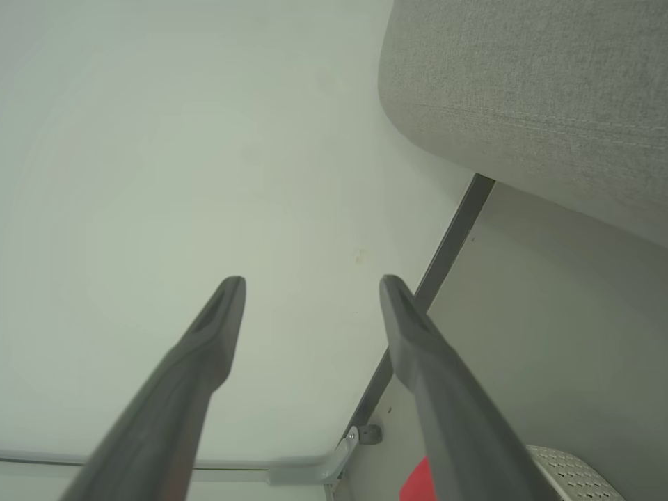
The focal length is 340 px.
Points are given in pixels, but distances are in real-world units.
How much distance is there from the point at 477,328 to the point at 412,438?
29.0 centimetres

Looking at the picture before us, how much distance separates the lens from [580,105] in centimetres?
17.8

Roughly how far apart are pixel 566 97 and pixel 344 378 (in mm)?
714

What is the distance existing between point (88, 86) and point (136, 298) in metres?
0.336

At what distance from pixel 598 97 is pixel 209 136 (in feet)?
1.544

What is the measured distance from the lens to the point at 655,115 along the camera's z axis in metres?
0.144

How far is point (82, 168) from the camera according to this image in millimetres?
478

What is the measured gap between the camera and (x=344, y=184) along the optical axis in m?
0.582

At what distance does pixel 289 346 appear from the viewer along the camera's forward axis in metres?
0.703

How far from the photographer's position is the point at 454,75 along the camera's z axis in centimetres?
27.9

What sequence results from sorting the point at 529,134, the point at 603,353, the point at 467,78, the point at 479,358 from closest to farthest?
the point at 529,134, the point at 467,78, the point at 603,353, the point at 479,358

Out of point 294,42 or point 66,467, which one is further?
point 66,467

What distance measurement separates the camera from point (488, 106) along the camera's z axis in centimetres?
24.6

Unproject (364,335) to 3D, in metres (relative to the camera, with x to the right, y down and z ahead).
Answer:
(0.070, 0.188, 0.735)

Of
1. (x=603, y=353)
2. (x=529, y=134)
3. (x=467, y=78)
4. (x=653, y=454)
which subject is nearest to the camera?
(x=529, y=134)

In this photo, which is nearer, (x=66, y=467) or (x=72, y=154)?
(x=72, y=154)

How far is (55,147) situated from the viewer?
1.501 feet

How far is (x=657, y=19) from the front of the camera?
138 millimetres

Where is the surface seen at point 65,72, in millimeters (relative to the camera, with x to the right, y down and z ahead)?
(-349, -233, 425)

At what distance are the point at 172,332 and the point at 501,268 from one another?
0.619 metres

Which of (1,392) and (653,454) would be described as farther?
(1,392)

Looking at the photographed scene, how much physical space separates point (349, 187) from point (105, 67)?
384mm

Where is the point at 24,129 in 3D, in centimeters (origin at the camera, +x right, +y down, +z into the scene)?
(-42.2, -16.6, 43.9)
